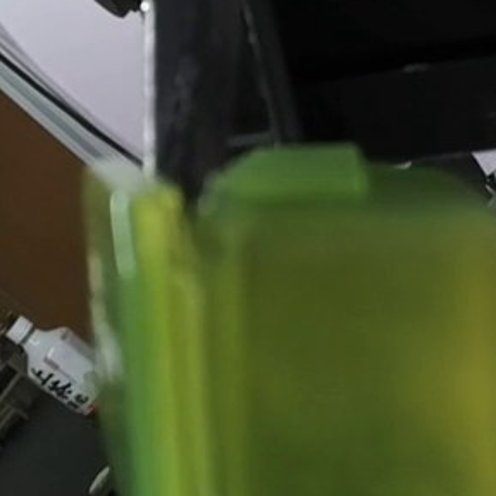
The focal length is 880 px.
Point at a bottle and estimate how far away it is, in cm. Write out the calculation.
Location: (61, 360)
Edges: (39, 384), (77, 337)
Size in pixels = sqrt((77 - 39)^2 + (384 - 337)^2) = 60 px
Real size ≈ 7.0 cm
Distance from the camera = focal length * real size / size in pixels = 880 * 7.0 / 60 = 102.7 cm
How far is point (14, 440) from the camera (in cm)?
566.7
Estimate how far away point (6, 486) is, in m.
4.979
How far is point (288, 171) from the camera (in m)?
0.066
